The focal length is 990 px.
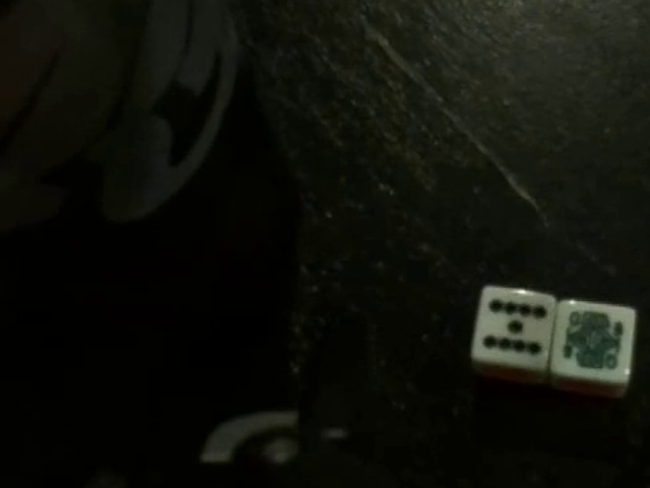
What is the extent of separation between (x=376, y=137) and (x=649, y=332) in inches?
3.06

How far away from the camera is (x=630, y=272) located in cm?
20.8

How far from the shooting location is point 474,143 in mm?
226

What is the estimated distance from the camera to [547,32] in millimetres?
231

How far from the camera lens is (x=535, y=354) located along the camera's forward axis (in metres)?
0.193

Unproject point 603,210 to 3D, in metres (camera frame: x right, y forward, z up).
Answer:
(0.062, 0.214, 0.007)

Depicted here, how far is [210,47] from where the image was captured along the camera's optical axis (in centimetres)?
16.2

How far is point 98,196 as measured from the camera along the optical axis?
157mm

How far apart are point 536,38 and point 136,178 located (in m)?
0.114

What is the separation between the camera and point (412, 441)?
20.8 centimetres

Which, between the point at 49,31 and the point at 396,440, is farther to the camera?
the point at 396,440

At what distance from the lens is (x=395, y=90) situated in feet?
0.773

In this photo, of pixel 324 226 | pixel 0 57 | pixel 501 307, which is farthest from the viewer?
pixel 324 226

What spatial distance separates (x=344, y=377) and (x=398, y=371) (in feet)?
0.250

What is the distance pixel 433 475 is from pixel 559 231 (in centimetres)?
6.0

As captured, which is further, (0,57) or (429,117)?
(429,117)

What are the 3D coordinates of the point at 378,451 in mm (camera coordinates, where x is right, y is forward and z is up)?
(12, 209, -44)

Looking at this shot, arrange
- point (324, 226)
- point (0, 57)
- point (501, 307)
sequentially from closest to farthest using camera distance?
point (0, 57) → point (501, 307) → point (324, 226)

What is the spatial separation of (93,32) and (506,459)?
12.1 cm

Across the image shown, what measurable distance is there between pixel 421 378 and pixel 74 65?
0.109 meters

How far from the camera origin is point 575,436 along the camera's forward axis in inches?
7.85

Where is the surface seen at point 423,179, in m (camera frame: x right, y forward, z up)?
(0.023, 0.227, 0.015)
